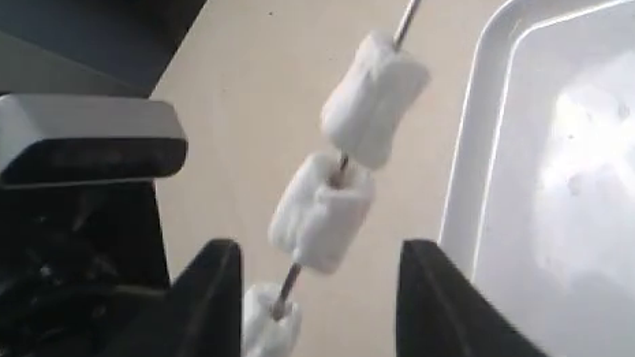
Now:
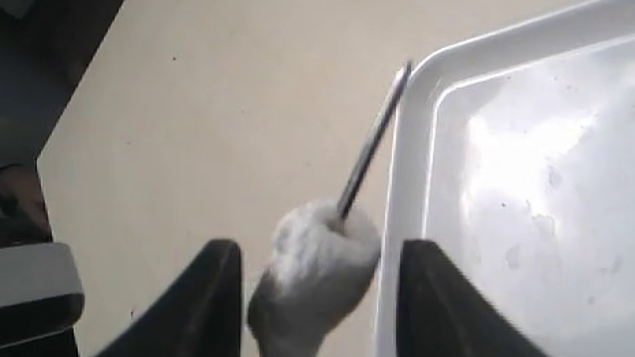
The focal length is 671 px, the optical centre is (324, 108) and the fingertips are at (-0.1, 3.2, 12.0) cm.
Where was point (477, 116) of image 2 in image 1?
[552, 56]
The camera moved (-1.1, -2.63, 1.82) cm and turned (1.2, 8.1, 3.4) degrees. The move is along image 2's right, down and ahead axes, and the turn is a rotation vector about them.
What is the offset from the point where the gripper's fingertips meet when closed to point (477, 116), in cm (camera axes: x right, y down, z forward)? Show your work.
In image 1: (552, 56)
Lens distortion: small
With the camera's turn undone = (552, 56) rotated by (-1.2, -8.1, -3.4) degrees = (447, 62)
Parallax in y = 62 - 116 = -54 px
Pixels from centre = 62 - 108 = -46 px
Depth = (focal length * move down - pixels from centre * move ahead) / parallax = (671 * (-2.63) - (-46) * 1.82) / (-54) = (-1764.73 - (-83.72)) / (-54) = -1681.01 / (-54) = 31.1 cm
Right of the camera = (x - centre x) * depth / focal length = (477 - 324) * 31.1 / 671 = 7.1 cm
Down from the camera = (y - centre y) * depth / focal length = (116 - 108) * 31.1 / 671 = 0.4 cm
From the fingertips = (right, down, depth) - fingertips = (7.1, 0.4, 31.1) - (-0.1, 3.2, 12.0) = (7.2, -2.8, 19.1) cm
Between the fingers? no
